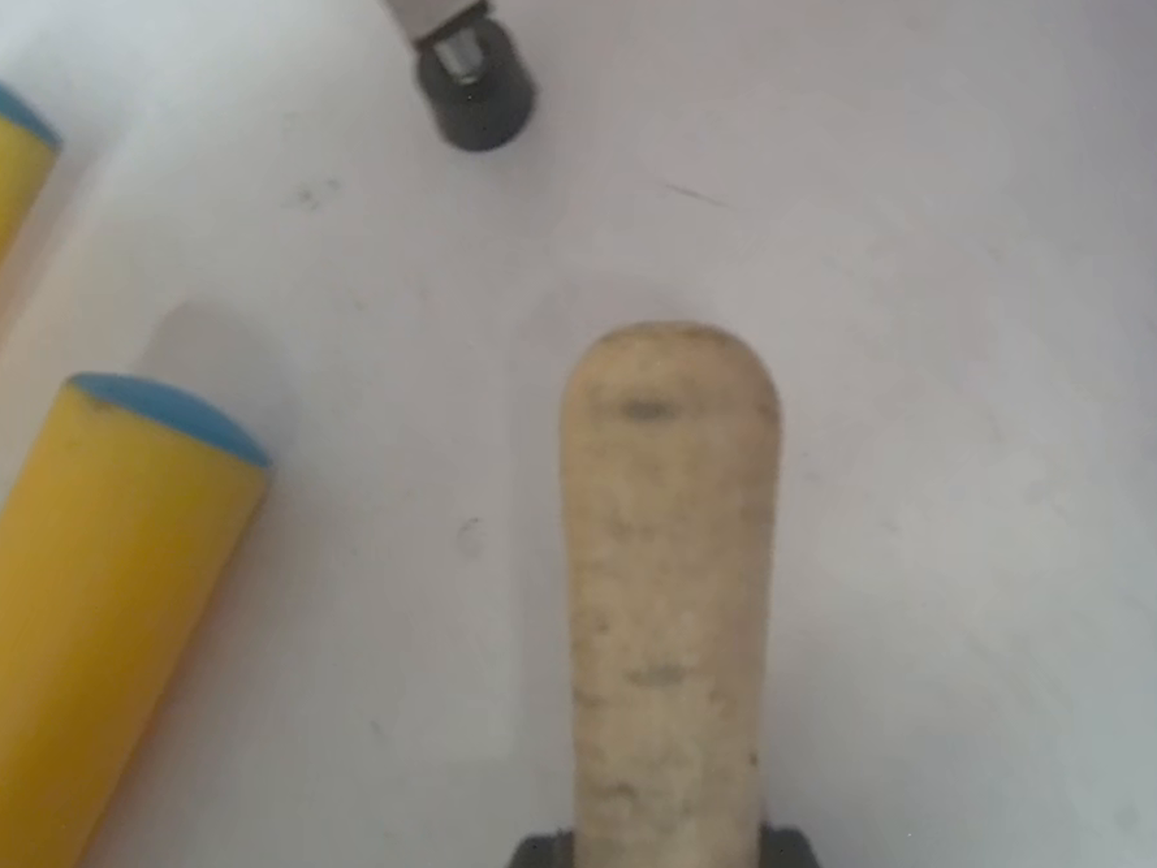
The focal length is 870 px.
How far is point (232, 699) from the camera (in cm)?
11.2
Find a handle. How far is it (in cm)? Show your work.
Location: (673, 409)
Edges: (574, 706), (759, 706)
Size in the image = 759 - 574 = 185 px
True size ~ 1.7 cm
Depth = focal length * true size / size in the image = 870 * 1.7 / 185 = 8.0 cm
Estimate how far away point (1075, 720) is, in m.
0.096
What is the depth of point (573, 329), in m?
0.120
